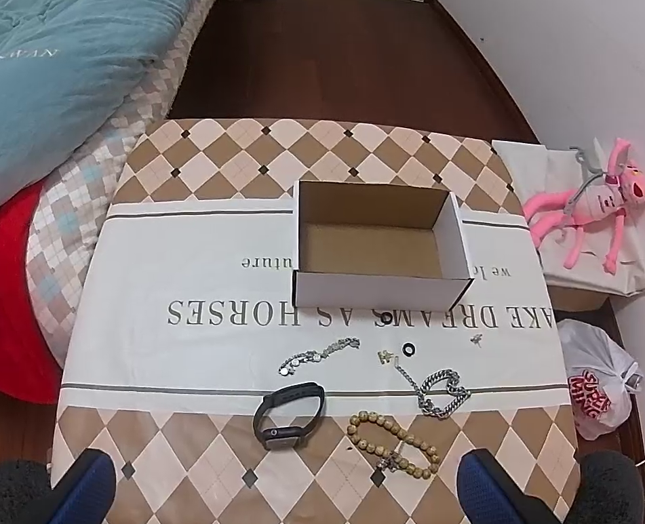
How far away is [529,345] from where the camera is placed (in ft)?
1.44

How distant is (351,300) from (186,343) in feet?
0.58

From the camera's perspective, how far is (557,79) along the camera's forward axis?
1.10 metres

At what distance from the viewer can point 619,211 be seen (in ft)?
2.70

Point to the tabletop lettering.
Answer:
(349, 314)

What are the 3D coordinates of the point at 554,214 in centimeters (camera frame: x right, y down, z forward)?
(55.7, -13.3, 89.1)

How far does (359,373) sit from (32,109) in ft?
1.70

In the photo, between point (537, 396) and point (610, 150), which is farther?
point (610, 150)

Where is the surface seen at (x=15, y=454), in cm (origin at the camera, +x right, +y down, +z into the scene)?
(-69.4, 41.1, 67.6)

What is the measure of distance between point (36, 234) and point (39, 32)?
1.152 ft

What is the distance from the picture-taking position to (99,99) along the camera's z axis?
1.674ft

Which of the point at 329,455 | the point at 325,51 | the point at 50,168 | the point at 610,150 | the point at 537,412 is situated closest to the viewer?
the point at 329,455

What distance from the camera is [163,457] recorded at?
0.34 meters

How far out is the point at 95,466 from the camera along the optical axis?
0.09m

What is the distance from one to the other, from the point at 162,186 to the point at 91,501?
50.2cm

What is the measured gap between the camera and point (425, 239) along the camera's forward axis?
1.657 feet

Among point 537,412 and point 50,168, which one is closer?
point 537,412

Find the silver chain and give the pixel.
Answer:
(441, 392)

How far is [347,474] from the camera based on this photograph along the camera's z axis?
1.144 ft
